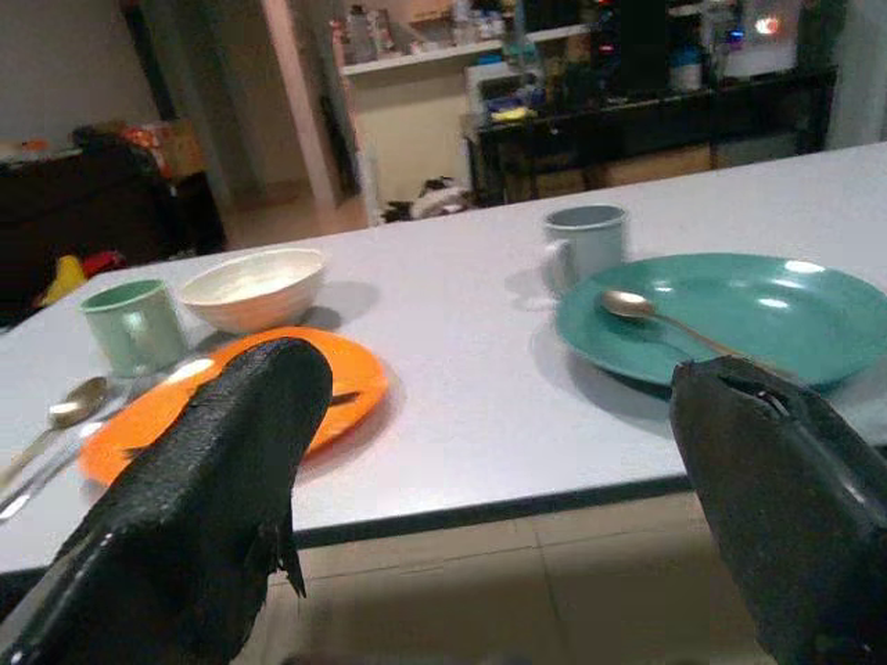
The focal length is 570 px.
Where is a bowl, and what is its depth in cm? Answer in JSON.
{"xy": [219, 291], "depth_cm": 62.2}
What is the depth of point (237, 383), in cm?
7.6
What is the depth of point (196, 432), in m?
0.067
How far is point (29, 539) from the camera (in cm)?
35.3
